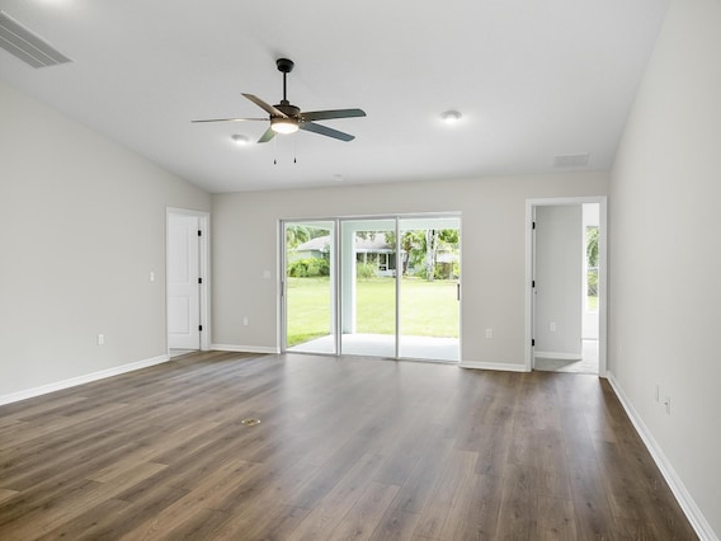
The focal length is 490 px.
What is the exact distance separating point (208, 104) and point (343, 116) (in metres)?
2.02

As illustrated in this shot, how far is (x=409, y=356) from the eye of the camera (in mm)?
6787

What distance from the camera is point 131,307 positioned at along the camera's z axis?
6072 millimetres

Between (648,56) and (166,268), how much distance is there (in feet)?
19.3

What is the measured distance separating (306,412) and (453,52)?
3223 mm

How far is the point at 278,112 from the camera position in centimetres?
346

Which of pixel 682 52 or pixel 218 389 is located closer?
pixel 682 52

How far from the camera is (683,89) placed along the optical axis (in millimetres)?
2783

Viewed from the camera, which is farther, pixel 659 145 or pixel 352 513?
pixel 659 145

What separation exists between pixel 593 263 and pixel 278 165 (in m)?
5.88

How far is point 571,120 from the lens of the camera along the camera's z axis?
470cm

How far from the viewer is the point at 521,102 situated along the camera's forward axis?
4415mm

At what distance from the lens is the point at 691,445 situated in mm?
2611

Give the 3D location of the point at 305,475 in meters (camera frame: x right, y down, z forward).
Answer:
(-0.35, 1.28, 3.03)

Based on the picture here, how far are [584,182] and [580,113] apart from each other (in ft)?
5.10

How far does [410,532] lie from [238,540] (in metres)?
0.83

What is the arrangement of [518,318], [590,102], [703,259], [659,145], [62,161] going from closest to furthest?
[703,259] < [659,145] < [590,102] < [62,161] < [518,318]

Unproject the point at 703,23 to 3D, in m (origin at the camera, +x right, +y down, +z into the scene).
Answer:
(1.69, -1.22, 2.42)

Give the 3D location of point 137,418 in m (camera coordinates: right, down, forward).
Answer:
(-1.93, 1.28, 4.18)

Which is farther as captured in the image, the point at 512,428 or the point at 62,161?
the point at 62,161

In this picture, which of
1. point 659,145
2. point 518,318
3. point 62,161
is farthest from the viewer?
point 518,318

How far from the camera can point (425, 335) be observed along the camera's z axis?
6.92 meters

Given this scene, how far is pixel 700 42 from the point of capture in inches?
97.9
